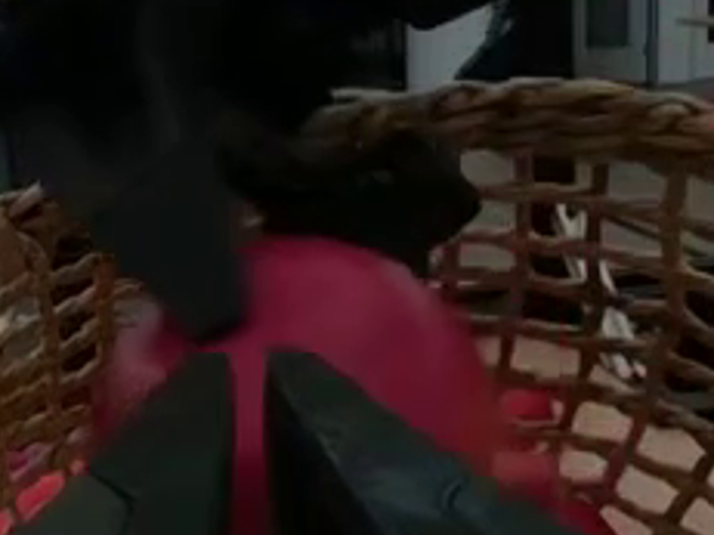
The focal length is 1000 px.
Which is the closer of the two, point (85, 180) or point (372, 437)?
point (372, 437)
Where along the depth axis is point (493, 514), counting from the camera?
approximately 72 mm
Roughly how far is point (372, 437) from point (493, 514) in the actual scene?
approximately 15 mm
Which is at less depth: point (91, 177) or point (180, 422)?
point (180, 422)
How far away does point (350, 514) sit from the point where this was shot?
approximately 78 mm
distance camera point (316, 511)
approximately 86 mm
